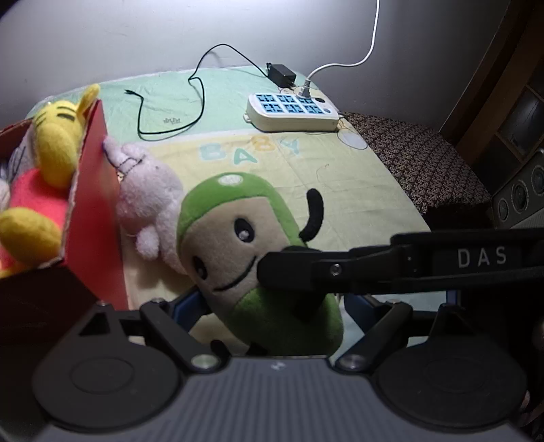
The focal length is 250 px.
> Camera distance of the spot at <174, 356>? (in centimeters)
6.3 cm or so.
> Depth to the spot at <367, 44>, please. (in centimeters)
62.3 cm, roughly.
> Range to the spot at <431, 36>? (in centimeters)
Around 61.4 cm.
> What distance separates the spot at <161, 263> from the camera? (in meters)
About 0.236 m.
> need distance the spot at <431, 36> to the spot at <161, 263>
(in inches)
Roughly 42.6 in.
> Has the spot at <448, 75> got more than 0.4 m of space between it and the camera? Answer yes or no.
yes
